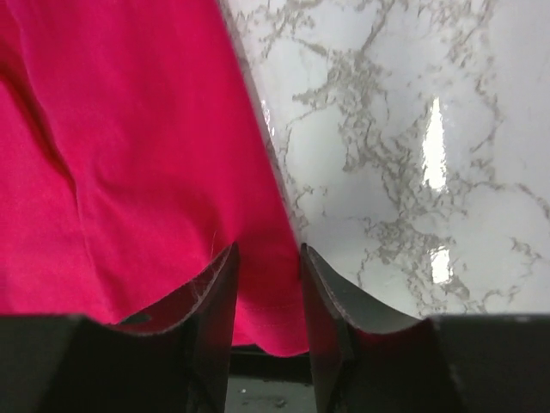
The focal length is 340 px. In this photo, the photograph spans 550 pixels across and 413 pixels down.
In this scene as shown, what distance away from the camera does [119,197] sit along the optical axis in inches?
6.25

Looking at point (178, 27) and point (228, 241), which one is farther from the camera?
point (228, 241)

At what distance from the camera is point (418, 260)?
0.139 m

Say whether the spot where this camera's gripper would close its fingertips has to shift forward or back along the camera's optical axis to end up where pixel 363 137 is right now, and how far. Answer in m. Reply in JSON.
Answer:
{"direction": "back", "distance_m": 0.019}

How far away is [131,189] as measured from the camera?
0.157m

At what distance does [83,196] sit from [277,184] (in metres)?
0.098

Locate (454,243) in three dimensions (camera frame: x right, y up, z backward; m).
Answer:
(0.072, -0.015, -0.132)

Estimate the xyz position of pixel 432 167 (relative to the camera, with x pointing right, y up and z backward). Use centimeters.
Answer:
(6.0, 1.5, -12.6)

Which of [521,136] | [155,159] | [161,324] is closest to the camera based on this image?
[161,324]

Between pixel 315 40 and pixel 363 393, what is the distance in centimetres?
11.6

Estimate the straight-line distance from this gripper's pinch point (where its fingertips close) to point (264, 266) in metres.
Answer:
0.007

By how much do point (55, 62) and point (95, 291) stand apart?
4.68 inches

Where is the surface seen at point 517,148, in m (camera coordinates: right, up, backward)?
(0.086, 0.021, -0.116)

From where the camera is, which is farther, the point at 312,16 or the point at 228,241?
the point at 228,241

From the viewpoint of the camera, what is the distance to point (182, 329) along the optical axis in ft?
0.212

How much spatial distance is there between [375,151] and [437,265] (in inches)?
2.12

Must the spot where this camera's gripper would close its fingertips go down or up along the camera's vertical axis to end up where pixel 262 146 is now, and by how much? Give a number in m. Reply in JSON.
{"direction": "up", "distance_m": 0.046}

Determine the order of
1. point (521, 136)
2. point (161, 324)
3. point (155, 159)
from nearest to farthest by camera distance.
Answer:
1. point (161, 324)
2. point (521, 136)
3. point (155, 159)

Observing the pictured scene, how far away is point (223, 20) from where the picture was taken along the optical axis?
131 mm

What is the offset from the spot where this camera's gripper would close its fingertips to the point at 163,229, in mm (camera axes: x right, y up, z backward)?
(-50, 10, -11)

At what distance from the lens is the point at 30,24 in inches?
5.70

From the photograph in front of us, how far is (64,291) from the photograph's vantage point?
7.77 inches

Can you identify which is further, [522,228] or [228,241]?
[228,241]

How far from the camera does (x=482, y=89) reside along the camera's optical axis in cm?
11.4

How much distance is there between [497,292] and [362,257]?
0.054 meters

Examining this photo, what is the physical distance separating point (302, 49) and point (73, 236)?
0.153 meters

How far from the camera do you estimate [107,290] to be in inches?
6.92
